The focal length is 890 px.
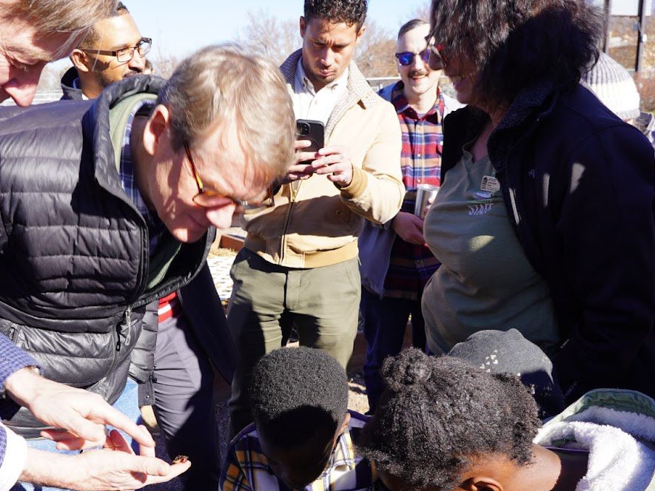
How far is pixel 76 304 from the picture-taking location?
2199 millimetres

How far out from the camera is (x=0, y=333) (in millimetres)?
2022

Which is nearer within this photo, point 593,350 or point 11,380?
point 11,380

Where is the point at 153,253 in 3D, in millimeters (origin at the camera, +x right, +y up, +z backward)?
(-450, -20, -2271)

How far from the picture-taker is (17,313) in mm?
2209

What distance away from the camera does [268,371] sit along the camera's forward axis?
261cm

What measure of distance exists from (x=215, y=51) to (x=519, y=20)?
0.82 metres

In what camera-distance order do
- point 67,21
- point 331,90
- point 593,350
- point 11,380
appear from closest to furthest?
point 67,21
point 11,380
point 593,350
point 331,90

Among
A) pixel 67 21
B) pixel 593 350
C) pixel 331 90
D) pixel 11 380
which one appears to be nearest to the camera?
pixel 67 21

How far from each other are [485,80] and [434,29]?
0.22 metres

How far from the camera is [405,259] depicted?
164 inches

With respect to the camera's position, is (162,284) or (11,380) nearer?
(11,380)

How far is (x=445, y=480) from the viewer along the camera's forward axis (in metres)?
1.89

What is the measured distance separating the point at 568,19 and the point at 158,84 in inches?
42.0

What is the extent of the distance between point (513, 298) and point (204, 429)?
1.21 metres

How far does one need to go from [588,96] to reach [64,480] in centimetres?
164

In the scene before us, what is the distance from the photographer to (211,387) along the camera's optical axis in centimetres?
309

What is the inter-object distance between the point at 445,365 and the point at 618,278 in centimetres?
60

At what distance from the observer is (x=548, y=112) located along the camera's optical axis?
236cm

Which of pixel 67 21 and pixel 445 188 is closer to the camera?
pixel 67 21

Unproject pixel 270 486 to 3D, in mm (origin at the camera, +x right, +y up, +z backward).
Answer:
(-167, -709, -2573)

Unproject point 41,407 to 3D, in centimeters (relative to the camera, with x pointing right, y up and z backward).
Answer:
(-64, -36, -193)

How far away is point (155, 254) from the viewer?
2279 mm
